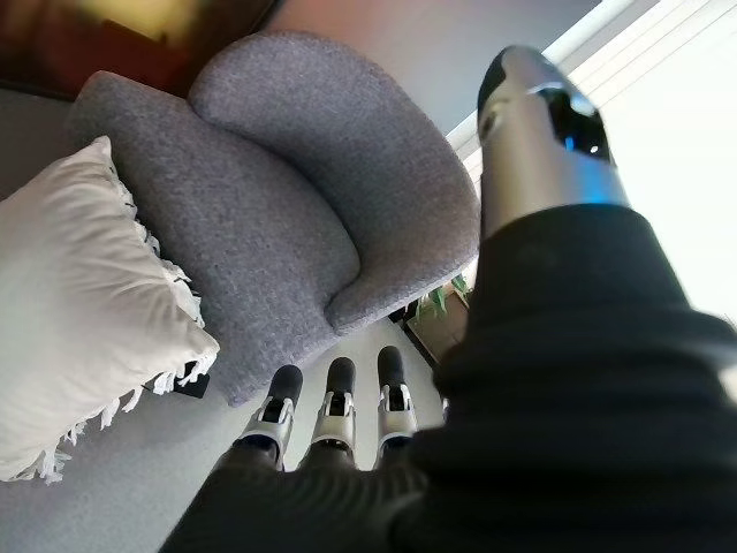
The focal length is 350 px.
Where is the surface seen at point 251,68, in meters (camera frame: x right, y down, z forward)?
(-0.220, -0.431, 0.717)

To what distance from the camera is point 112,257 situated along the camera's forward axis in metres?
0.46

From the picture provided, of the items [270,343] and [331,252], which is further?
[331,252]

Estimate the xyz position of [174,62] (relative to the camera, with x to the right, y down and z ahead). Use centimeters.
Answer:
(-60.2, -70.6, 114.5)

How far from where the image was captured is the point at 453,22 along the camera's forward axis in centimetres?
104.6

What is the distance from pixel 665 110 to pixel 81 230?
1.88 m

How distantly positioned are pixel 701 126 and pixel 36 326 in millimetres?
2028

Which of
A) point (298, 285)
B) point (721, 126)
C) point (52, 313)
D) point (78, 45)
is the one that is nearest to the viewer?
point (52, 313)

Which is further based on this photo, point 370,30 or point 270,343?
point 370,30

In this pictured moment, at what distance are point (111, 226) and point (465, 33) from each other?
1082 mm

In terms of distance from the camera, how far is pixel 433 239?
82.9 cm

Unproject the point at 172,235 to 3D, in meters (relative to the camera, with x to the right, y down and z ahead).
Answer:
(-0.291, -0.069, 0.546)

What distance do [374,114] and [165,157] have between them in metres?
0.59

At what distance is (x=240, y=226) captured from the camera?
0.61 metres

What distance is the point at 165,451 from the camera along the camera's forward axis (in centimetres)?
69.0

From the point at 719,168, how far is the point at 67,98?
7.434 ft

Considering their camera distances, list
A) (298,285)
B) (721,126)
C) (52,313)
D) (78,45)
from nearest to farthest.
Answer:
1. (52,313)
2. (298,285)
3. (78,45)
4. (721,126)

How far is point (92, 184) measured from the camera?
48.8 centimetres

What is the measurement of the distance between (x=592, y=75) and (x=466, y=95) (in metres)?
0.71

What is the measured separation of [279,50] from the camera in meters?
0.73

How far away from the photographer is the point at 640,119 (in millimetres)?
1387

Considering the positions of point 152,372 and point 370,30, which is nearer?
point 152,372

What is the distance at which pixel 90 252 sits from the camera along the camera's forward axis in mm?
449
